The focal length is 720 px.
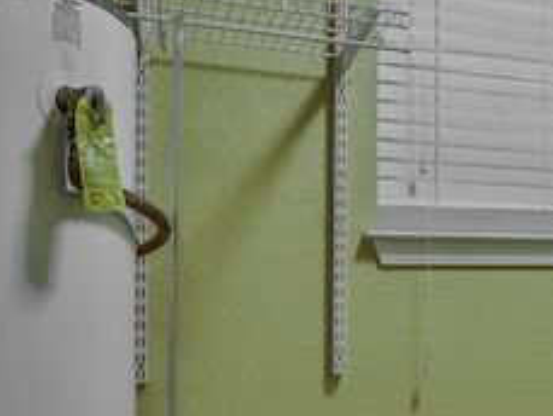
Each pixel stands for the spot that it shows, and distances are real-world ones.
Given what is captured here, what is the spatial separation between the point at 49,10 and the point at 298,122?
2.11 feet

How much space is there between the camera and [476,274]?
1611 mm

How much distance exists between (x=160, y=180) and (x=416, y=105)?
0.58 meters

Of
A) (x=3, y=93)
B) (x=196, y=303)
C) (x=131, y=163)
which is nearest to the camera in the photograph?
(x=3, y=93)

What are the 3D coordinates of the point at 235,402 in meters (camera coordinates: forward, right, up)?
(1.52, -0.08, -0.40)

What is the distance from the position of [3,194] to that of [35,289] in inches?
4.7

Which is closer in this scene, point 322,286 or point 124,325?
point 124,325

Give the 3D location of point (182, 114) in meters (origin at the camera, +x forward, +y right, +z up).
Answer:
(1.56, -0.17, 0.18)

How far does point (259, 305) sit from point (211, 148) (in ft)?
1.09

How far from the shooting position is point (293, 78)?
5.23 ft

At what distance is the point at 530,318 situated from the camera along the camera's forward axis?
5.30 feet

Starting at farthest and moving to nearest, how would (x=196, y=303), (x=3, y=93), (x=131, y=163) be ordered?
(x=196, y=303) → (x=131, y=163) → (x=3, y=93)

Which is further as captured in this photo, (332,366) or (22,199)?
(332,366)

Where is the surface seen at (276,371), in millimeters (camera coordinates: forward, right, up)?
(1536, 5, -343)

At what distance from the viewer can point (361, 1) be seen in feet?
5.34

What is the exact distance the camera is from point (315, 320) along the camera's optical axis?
1560mm

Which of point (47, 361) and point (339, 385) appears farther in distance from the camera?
point (339, 385)

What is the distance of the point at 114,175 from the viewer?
1.02 m

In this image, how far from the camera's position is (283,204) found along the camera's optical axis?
157cm

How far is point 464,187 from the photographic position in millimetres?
1665

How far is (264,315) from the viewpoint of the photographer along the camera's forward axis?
1.54 m

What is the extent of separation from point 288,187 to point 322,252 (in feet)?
0.51

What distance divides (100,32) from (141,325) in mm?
600
